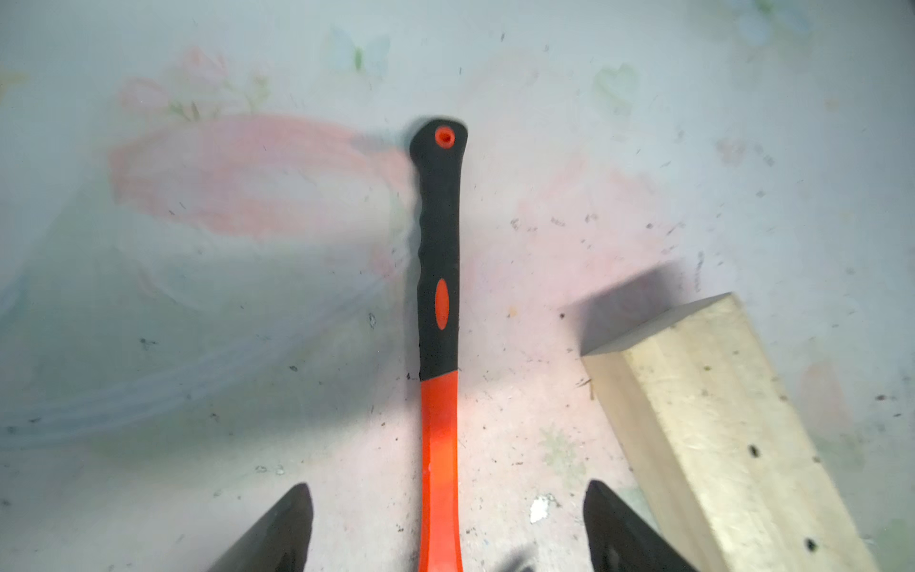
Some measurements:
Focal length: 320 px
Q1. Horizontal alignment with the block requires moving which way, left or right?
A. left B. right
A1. B.

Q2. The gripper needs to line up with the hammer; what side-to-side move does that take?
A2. 0.4 centimetres to the left

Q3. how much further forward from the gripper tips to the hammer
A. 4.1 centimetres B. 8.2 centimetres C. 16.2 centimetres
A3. B.

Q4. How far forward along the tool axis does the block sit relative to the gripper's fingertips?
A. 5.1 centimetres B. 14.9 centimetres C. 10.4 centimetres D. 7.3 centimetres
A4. A.

